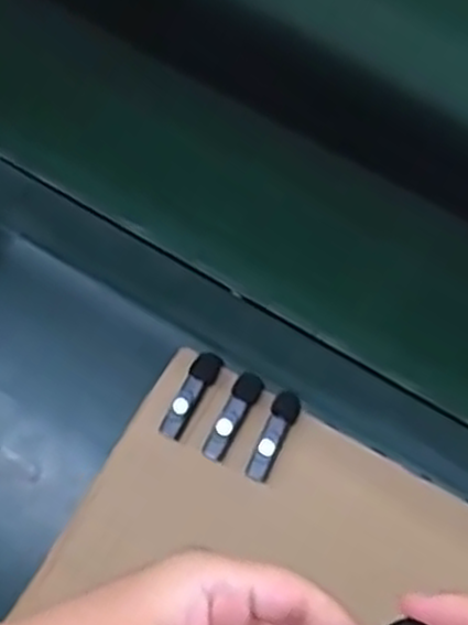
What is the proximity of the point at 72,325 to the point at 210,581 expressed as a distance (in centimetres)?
45.1

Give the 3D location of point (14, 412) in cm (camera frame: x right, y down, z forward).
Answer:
(-17.8, 8.1, 68.4)

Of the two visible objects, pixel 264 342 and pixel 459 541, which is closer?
pixel 459 541

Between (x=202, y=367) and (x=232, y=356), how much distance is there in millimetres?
106

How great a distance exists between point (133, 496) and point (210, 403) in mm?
84

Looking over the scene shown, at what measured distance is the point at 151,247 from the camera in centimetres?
73.1

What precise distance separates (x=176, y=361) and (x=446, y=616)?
0.368 meters

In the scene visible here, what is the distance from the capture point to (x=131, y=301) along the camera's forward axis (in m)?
0.719

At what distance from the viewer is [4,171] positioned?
758 mm

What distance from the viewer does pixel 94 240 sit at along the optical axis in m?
0.735

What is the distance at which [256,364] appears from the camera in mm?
701

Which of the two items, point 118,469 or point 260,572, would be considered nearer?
point 260,572

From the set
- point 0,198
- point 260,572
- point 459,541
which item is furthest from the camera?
point 0,198

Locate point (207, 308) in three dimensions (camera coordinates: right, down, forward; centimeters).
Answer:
(-2.2, -0.3, 71.3)

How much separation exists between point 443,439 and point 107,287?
0.304 meters

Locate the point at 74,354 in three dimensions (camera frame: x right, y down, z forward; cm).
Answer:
(-13.2, 3.5, 70.2)

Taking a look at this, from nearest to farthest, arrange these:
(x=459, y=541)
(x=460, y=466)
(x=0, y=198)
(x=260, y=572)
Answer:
(x=260, y=572) < (x=459, y=541) < (x=460, y=466) < (x=0, y=198)

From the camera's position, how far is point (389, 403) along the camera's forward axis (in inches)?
27.12

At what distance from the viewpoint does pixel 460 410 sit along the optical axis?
800mm

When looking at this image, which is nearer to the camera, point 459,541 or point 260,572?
point 260,572

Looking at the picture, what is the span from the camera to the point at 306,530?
580 millimetres

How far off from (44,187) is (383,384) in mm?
335

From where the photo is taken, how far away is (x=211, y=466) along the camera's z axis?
0.582 metres
